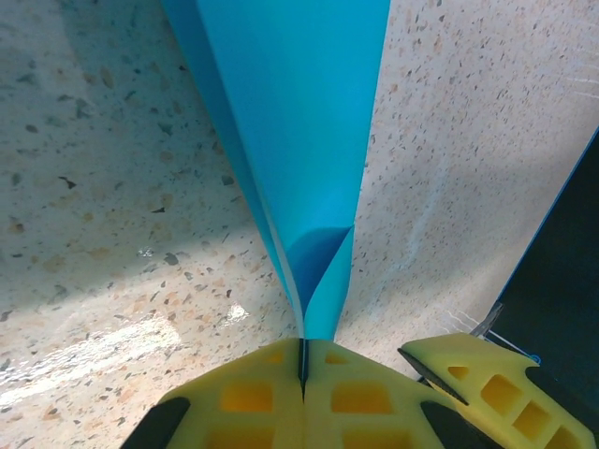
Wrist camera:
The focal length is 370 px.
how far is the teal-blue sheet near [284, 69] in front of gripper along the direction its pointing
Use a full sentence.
Along the tool axis, the teal-blue sheet near [284, 69] sits beyond the tool tip by 3.1 cm.

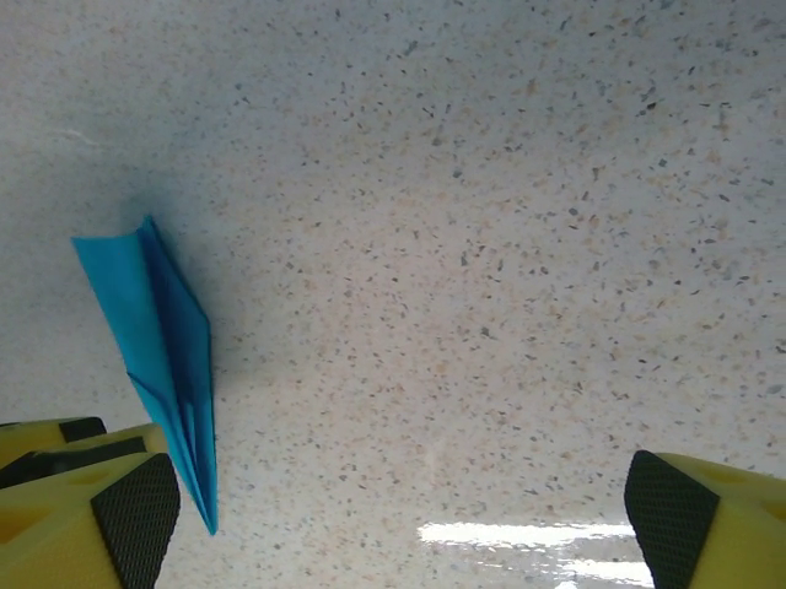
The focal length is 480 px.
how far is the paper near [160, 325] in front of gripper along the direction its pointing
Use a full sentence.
Along the tool axis, the paper near [160, 325] sits beyond the tool tip by 19.7 cm.

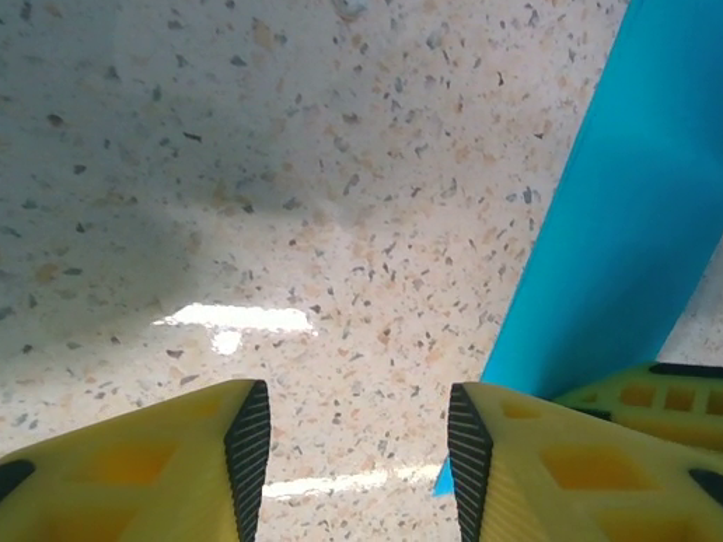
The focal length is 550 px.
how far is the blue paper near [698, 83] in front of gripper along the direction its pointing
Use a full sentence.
Along the tool axis, the blue paper near [698, 83] sits beyond the tool tip by 9.6 cm.

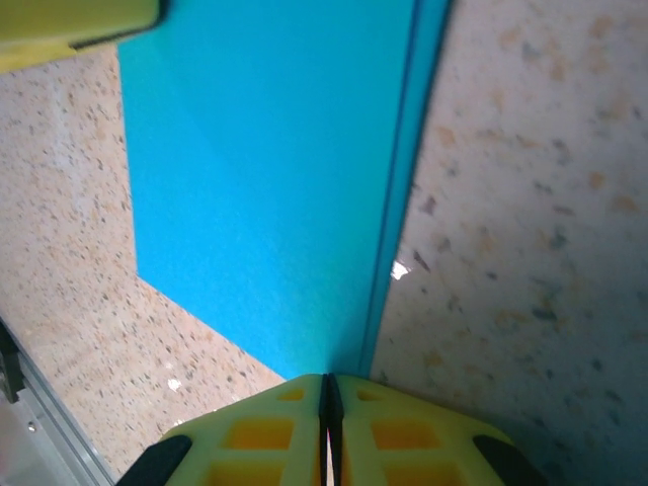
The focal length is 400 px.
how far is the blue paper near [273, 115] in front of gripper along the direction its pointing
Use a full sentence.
Along the tool axis, the blue paper near [273, 115] sits beyond the tool tip by 1.7 cm.

